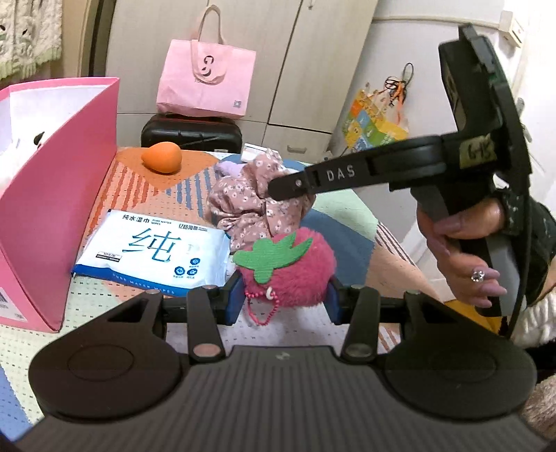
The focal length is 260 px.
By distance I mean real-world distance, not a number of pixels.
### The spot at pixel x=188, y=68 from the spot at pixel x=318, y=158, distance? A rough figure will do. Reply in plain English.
Somewhere around 78 cm.

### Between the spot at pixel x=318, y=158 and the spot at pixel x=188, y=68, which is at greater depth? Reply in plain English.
The more distant is the spot at pixel x=318, y=158.

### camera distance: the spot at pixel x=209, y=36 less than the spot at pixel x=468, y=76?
no

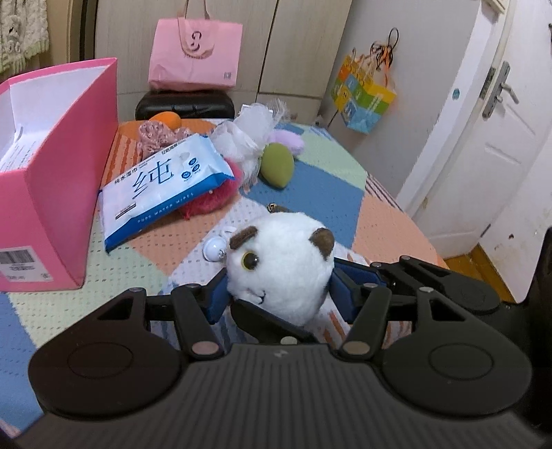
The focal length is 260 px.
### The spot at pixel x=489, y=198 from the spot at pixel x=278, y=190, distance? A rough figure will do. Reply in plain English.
Somewhere around 124 cm.

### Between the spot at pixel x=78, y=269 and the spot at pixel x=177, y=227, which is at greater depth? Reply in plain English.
The more distant is the spot at pixel x=177, y=227.

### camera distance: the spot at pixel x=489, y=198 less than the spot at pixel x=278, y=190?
no

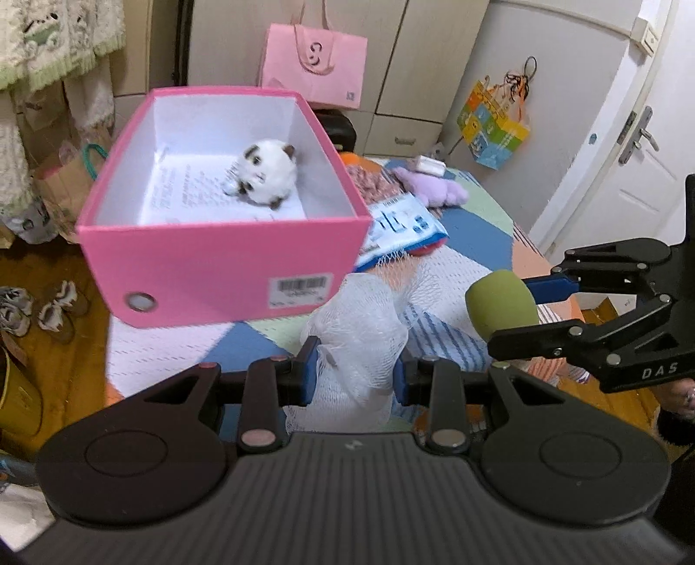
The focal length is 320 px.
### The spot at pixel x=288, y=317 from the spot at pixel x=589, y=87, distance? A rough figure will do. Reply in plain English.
Somewhere around 99 cm.

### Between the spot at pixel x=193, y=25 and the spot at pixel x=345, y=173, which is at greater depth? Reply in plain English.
The more distant is the spot at pixel x=193, y=25.

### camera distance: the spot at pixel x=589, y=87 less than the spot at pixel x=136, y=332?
no

